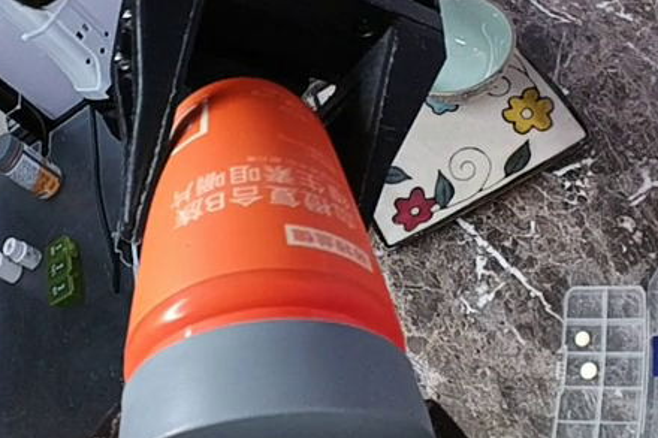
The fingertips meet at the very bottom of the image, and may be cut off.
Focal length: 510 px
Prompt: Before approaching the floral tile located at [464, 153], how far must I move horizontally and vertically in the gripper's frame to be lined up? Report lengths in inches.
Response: right: 6.7 inches / down: 3.5 inches

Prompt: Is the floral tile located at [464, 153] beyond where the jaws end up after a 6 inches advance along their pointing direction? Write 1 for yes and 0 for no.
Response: 1

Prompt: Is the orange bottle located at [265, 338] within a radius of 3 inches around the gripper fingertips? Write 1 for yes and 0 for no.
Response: 1

